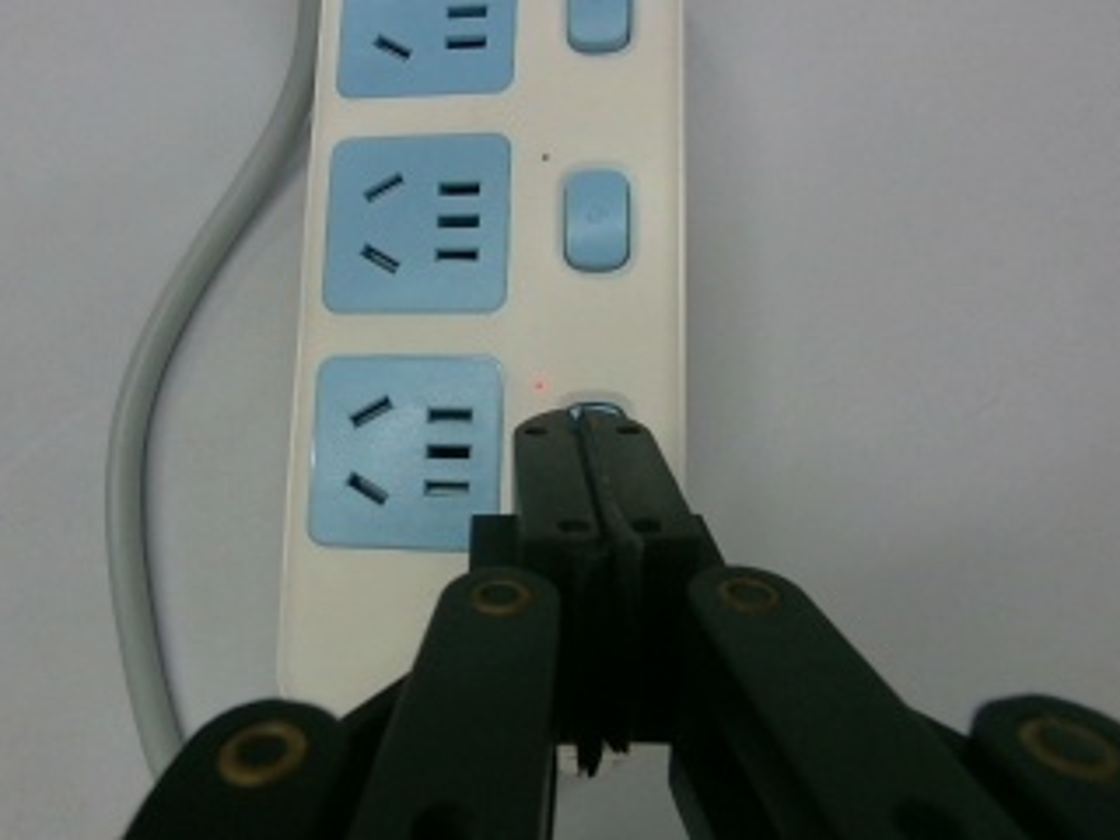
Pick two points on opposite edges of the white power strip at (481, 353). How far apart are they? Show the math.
Physical size: about 7.0 cm
Endpoints: (297, 346), (685, 362)
Apparent size = sqrt((685 - 297)^2 + (362 - 346)^2) = 388 px
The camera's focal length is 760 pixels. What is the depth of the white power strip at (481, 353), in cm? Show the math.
Depth = focal length * physical size / apparent size = 760 * 7.0 / 388 = 13.7 cm
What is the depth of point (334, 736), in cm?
5.8
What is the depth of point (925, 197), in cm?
15.8
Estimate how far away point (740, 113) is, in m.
0.165
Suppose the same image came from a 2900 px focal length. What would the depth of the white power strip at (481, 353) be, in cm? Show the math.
Depth = focal length * physical size / apparent size = 2900 * 7.0 / 388 = 52.3 cm
